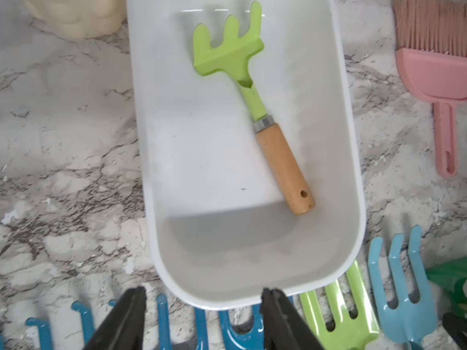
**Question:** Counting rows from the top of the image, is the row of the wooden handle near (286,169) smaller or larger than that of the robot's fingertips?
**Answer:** Smaller

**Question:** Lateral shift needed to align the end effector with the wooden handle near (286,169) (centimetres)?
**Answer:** 7.4 cm right

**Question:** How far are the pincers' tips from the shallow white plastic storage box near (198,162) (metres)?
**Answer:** About 0.155 m

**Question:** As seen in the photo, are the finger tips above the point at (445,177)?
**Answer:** No

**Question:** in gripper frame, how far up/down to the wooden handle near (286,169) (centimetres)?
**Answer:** 3.4 cm down

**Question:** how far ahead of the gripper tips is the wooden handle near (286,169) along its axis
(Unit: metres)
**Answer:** About 0.143 m

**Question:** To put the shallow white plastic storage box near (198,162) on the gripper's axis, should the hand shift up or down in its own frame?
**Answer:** Down

